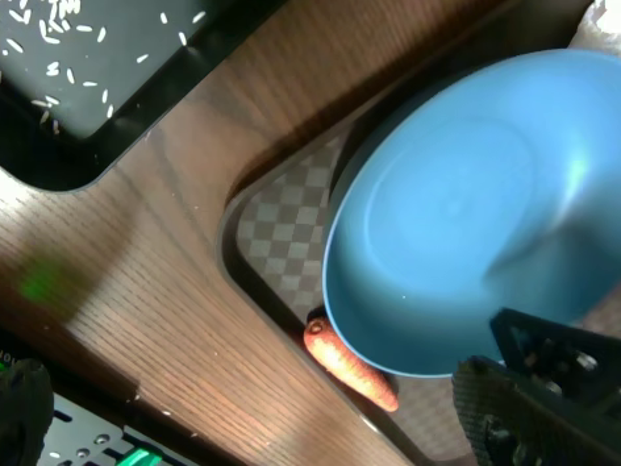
**Question:** State whether the black tray at (57,163) appears to the right or left of the fingertips in the image.
**Answer:** Left.

**Question:** Which way must the small pale blue bowl at (501,207) move to be centred horizontally in the photo, right or left?
**Answer:** Left.

**Question:** Does the gripper overshoot the black tray at (57,163) with its fingertips when it advances 65 mm in its pointing direction?
**Answer:** No.

